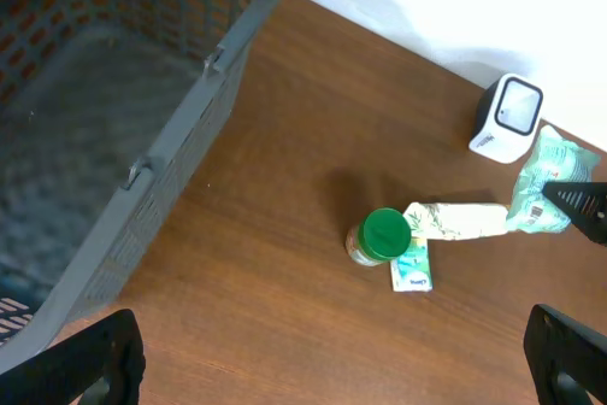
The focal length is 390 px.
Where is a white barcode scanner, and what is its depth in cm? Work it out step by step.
Position in the image: (512, 99)
Endpoints: (494, 159), (518, 76)
Span in pixels = √((518 − 494)² + (159 − 76)²) = 86 px
True span ≈ 14.2 cm
Distance = focal length × true span ÷ span in pixels = 390 × 14.2 ÷ 86 = 64.4 cm
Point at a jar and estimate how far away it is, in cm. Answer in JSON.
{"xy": [378, 238], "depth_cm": 50.0}
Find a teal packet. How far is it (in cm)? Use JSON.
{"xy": [560, 162], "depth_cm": 46.4}
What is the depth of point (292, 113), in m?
0.614
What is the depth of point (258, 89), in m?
0.612
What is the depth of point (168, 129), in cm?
27.7
